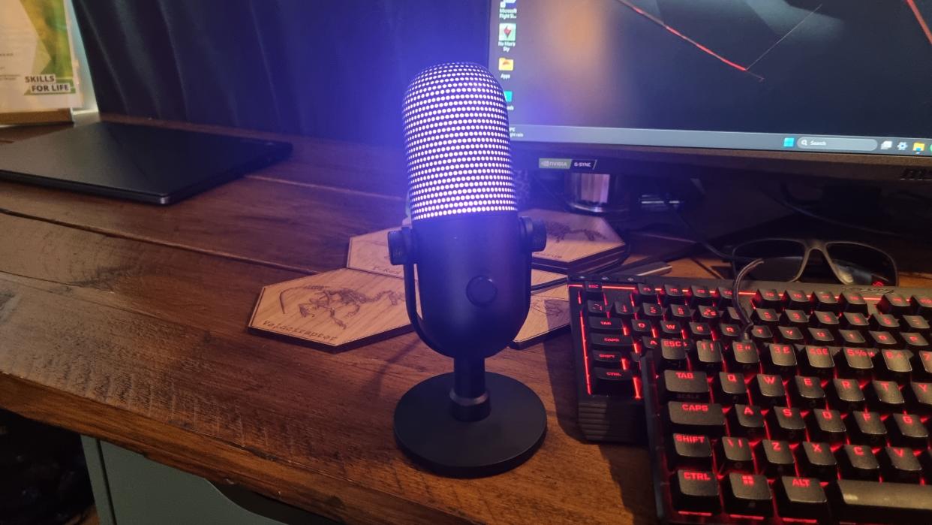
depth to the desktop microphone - 40 centimetres
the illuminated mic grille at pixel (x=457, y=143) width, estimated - 5 centimetres
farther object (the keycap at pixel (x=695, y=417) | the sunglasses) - The sunglasses
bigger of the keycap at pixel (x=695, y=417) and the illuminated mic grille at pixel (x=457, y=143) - The illuminated mic grille
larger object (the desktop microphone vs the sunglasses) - The desktop microphone
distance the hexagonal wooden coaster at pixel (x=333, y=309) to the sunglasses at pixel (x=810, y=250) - 36 centimetres
